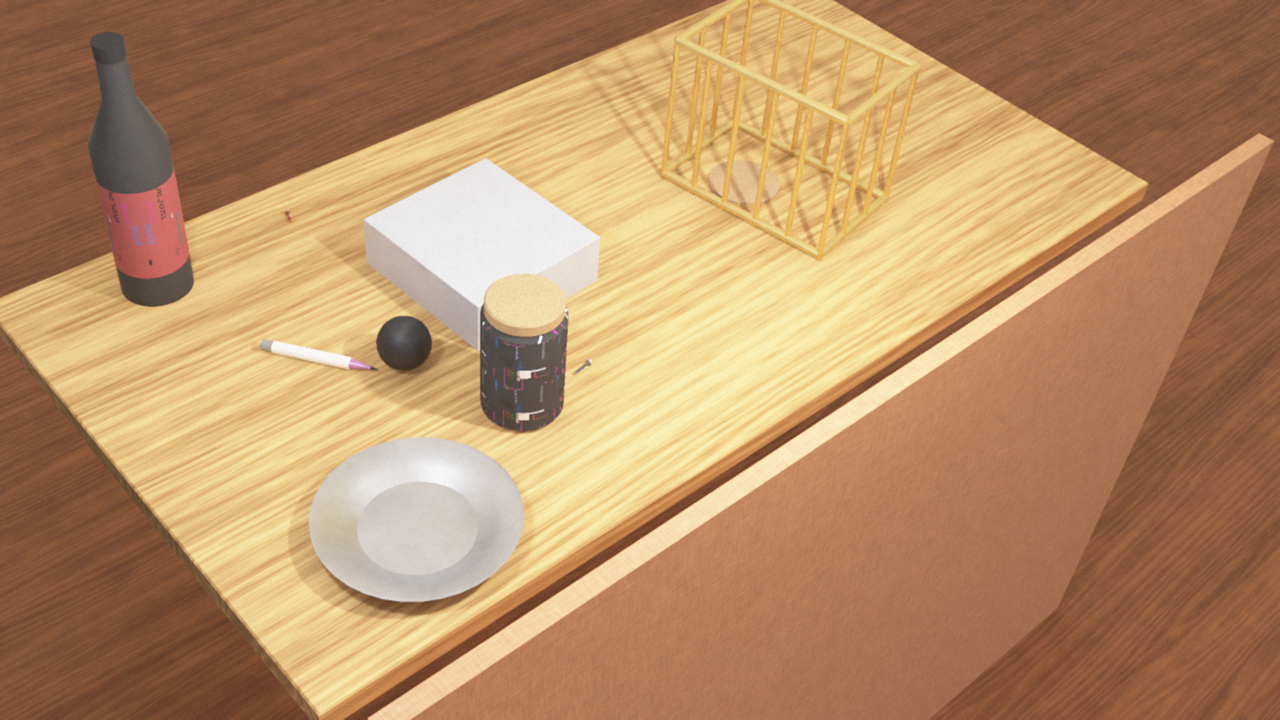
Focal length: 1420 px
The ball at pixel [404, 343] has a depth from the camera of 1.43 m.
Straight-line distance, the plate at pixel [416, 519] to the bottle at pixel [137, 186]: 0.44 m.
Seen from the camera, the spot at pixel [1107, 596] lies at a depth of 2.34 m.
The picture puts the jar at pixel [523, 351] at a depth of 1.34 m.
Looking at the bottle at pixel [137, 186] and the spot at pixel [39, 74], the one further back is the spot at pixel [39, 74].
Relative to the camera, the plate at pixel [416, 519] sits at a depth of 1.33 m.
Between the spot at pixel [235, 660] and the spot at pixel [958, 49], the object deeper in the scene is the spot at pixel [958, 49].
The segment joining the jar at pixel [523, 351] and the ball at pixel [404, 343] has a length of 0.16 m.
